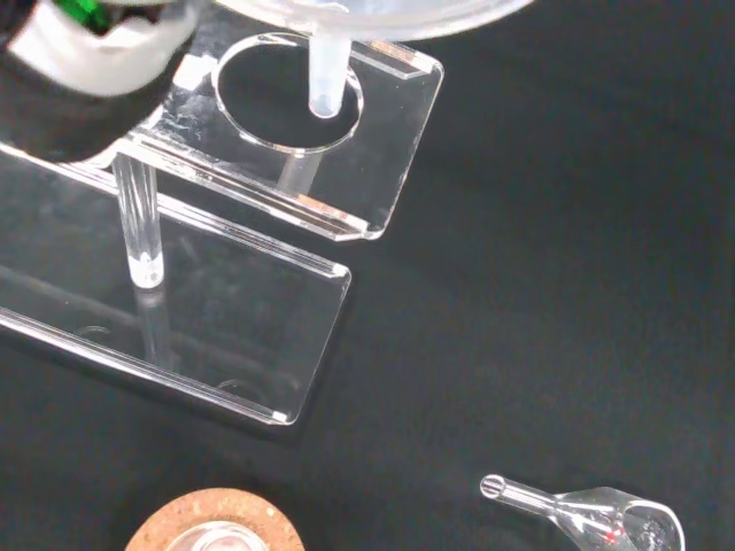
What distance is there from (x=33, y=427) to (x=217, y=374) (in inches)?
3.36

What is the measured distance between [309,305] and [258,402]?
0.060 meters

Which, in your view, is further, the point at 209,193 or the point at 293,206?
the point at 209,193

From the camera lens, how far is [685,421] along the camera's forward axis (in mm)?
401

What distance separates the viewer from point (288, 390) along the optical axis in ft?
1.179

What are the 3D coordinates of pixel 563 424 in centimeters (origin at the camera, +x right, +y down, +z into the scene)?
(10.5, 8.1, 38.4)

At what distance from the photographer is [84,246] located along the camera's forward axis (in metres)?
0.371

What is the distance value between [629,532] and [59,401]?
28.4cm

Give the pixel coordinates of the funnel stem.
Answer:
(327, 74)

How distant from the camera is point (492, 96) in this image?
483mm

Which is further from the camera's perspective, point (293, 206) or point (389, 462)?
point (389, 462)

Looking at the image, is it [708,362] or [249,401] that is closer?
[249,401]

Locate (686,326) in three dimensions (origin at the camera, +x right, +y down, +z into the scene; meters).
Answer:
(0.192, 0.031, 0.431)

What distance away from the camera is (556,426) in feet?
1.255

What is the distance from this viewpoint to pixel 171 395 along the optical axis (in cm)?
34.6

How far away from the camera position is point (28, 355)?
340mm

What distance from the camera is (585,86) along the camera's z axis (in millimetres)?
506

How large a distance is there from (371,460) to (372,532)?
1.32 inches
